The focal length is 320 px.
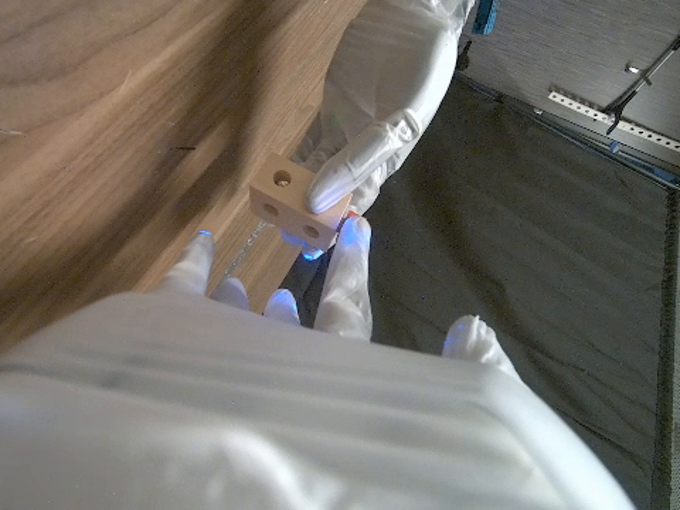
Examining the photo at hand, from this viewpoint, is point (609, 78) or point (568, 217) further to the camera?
point (609, 78)

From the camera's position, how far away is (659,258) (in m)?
0.866

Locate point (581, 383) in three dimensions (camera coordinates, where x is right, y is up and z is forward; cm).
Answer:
(49.2, -24.6, 70.0)

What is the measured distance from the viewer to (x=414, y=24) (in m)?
0.214

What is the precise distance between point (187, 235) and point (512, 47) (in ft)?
5.983

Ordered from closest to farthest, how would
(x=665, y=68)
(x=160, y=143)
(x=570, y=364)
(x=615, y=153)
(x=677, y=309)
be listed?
(x=160, y=143) < (x=570, y=364) < (x=677, y=309) < (x=615, y=153) < (x=665, y=68)

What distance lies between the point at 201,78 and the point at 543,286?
81.3 centimetres

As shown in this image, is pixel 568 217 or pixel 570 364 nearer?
pixel 570 364

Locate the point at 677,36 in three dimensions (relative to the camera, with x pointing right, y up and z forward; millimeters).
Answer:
(1264, 761, 1369)

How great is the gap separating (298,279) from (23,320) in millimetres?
520

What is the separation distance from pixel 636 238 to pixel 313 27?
0.956m

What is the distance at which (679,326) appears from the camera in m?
0.785

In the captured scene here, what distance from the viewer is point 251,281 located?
0.481 metres

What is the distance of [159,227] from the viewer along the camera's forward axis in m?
0.237

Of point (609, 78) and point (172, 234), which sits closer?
point (172, 234)

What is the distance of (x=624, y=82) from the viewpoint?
5.036ft

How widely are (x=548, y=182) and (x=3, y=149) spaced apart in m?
1.053

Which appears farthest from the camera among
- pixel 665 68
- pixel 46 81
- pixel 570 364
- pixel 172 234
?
pixel 665 68

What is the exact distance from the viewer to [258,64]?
0.892 feet

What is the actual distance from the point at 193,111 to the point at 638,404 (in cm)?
93.3

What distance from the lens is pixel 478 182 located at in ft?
2.868

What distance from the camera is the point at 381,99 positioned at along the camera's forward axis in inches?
8.74

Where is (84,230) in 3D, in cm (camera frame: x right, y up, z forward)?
(-15.4, 1.4, 17.6)
